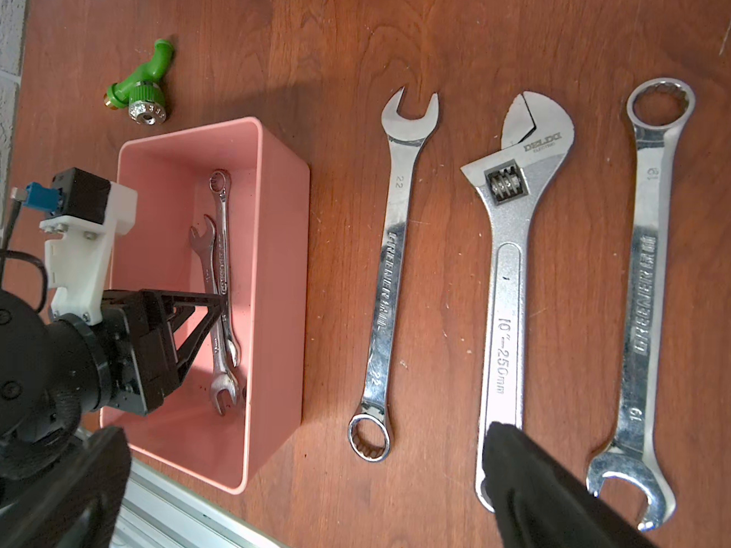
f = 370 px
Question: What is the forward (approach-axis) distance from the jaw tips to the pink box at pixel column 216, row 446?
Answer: approximately 12.6 cm

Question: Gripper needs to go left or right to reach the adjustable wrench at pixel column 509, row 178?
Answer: right

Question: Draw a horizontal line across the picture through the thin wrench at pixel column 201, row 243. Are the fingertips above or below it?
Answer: below

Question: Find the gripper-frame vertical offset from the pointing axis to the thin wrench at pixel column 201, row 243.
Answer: down by 8.3 cm

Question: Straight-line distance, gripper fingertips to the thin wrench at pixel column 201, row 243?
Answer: approximately 30.5 cm

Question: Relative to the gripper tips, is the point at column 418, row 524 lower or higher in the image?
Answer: lower

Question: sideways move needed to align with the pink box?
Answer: left by 7.6 cm

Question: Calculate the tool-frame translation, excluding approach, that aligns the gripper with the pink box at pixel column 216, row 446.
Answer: left by 7.6 cm, down by 17.3 cm

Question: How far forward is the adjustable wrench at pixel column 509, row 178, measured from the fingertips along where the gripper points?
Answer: approximately 16.5 cm

